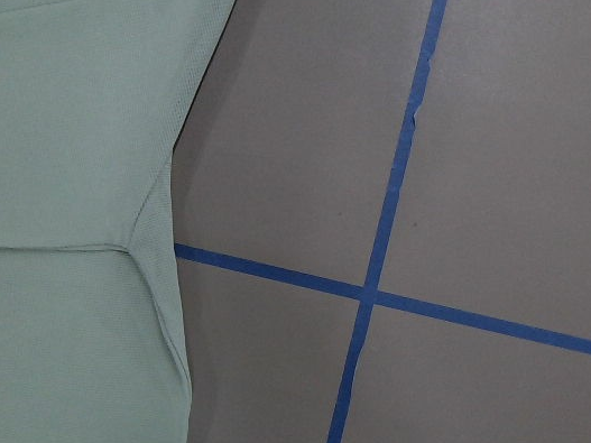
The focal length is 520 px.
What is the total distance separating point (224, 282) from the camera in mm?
377

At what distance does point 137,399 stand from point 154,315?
61mm

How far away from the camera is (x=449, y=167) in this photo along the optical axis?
0.367 meters

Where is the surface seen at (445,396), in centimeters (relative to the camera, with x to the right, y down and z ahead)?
(10.7, 12.4, 36.4)

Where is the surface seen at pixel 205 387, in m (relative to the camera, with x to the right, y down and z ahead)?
(-0.064, 0.119, 0.376)

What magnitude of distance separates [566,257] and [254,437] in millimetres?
257

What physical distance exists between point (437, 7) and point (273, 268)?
223mm

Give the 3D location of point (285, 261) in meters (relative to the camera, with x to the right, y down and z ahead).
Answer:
(-0.007, 0.029, 0.374)

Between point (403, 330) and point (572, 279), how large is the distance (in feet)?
0.411

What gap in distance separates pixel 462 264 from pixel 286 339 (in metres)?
0.137

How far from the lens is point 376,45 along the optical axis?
0.373 m

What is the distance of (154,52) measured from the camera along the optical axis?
0.384 metres

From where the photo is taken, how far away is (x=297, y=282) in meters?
0.373

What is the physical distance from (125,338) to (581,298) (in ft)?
1.072

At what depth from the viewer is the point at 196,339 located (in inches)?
14.85

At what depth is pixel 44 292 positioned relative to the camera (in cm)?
38.4

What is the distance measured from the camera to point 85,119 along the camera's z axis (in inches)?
15.16

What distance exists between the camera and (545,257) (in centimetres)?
36.0
